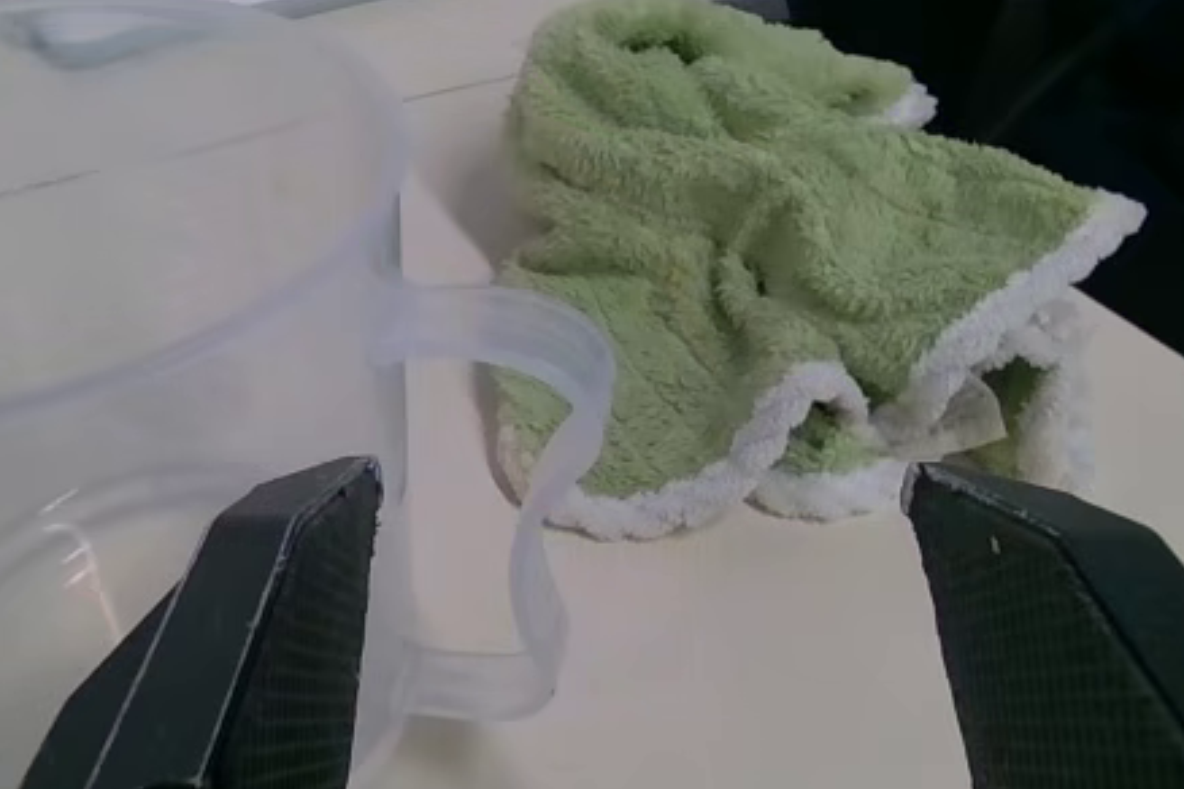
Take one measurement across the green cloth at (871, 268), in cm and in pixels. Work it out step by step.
Real size: about 13.0 cm
Endpoints: (515, 256), (1082, 276)
Size in the image = sqrt((1082 - 515)^2 + (276 - 256)^2) = 567 px
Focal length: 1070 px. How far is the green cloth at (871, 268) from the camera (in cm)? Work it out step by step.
Depth = focal length * real size / size in the image = 1070 * 13.0 / 567 = 24.5 cm
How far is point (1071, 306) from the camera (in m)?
0.236
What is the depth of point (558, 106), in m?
0.270
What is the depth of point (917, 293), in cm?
23.3
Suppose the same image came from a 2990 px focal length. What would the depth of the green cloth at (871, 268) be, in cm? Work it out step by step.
Depth = focal length * real size / size in the image = 2990 * 13.0 / 567 = 68.6 cm
